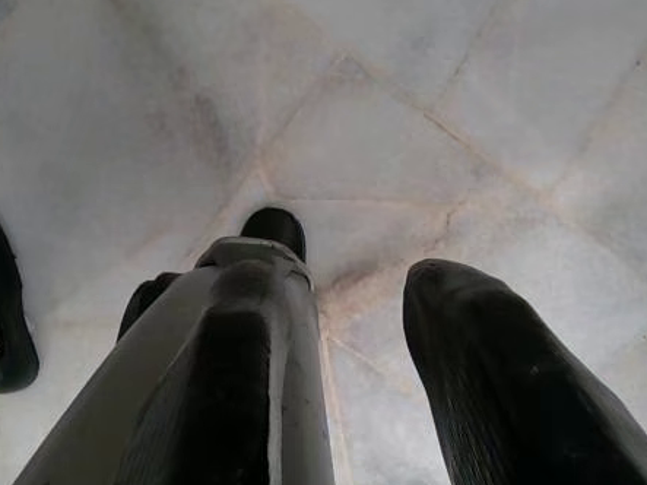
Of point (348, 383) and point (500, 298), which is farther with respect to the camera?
point (348, 383)

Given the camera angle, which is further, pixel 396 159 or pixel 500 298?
pixel 396 159

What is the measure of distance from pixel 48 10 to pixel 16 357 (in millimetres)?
370

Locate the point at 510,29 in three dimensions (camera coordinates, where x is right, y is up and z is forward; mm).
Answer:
(191, 218, 617)

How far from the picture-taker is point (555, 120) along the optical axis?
2.044 feet

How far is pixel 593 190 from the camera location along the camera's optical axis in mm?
628

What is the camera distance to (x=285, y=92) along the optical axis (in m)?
0.616

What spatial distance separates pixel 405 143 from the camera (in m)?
0.620

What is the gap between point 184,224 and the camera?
24.46 inches

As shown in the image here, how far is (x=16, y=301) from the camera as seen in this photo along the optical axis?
616mm

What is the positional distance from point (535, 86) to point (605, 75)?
0.236ft

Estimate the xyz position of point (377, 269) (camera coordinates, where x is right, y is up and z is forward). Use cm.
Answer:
(5.6, -2.8, 62.5)

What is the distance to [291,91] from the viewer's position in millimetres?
616

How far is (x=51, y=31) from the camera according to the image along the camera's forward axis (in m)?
0.610

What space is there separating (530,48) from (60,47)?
1.616 ft

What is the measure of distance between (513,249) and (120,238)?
0.415m

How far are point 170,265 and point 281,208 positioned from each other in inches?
5.27

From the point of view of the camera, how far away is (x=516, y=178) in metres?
0.625

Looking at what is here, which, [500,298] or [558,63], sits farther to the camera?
[558,63]

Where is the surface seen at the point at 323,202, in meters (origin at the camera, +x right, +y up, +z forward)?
(-0.001, 0.042, 0.621)

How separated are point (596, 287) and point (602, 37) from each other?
10.09 inches
